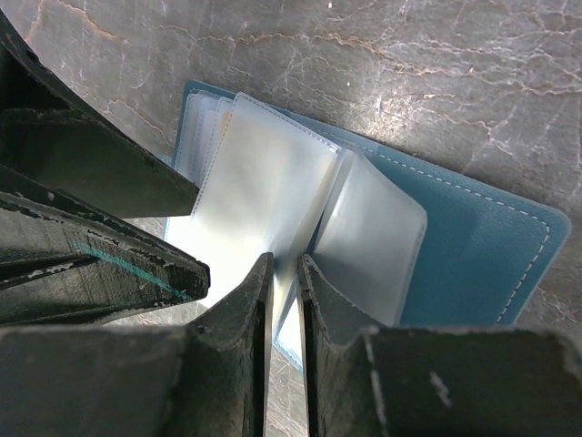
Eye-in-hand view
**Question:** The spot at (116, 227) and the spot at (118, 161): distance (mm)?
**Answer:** about 53 mm

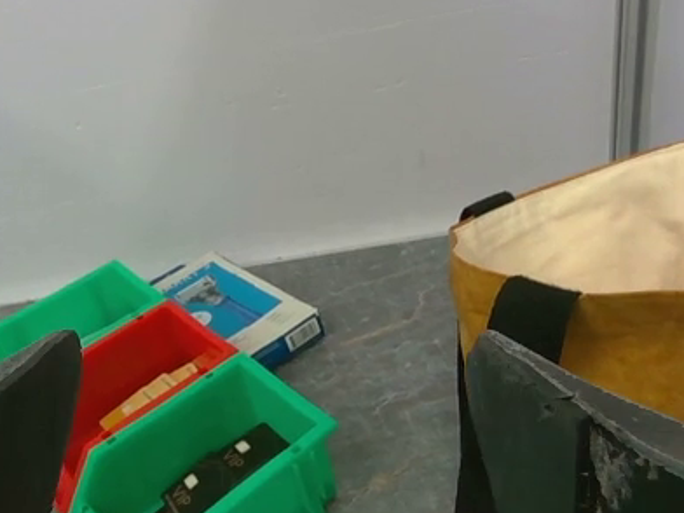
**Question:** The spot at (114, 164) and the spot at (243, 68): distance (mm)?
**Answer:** about 190 mm

